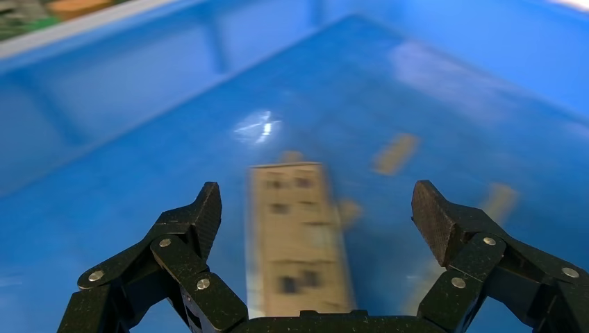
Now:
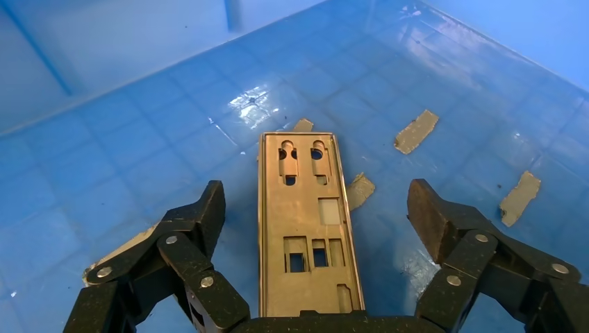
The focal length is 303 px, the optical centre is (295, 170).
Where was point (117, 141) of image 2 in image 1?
[119, 182]
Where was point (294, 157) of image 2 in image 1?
[282, 187]
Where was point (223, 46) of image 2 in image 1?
[215, 87]
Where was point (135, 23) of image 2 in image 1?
[133, 74]
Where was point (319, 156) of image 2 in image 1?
[307, 184]
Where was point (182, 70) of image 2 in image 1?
[178, 112]
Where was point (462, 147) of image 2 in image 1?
[443, 165]
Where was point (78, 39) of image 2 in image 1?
[82, 94]
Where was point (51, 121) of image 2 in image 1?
[59, 168]
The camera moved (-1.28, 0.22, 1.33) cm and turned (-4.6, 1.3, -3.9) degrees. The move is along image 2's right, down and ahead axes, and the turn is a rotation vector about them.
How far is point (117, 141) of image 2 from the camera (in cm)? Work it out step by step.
In image 1: (119, 182)
Lens distortion: small
With the camera's turn undone = (119, 182) rotated by (4.6, -1.3, 3.9) degrees = (110, 145)
Shift in x = 110 - 117 = -7 px, too small to triangulate
Depth by eye ≈ 20.1 cm
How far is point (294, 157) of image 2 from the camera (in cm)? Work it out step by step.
In image 1: (282, 187)
Lens distortion: small
With the camera's turn undone = (282, 187) rotated by (4.6, -1.3, 3.9) degrees = (275, 162)
Shift in x = 275 - 294 = -19 px
Pixels from centre = 275 - 295 = -20 px
Depth = (focal length * move right - pixels from centre * move ahead) / shift = (303 * (-1.28) - (-20) * 1.33) / (-19) = (-387.84 - (-26.6)) / (-19) = -361.24 / (-19) = 19.0 cm
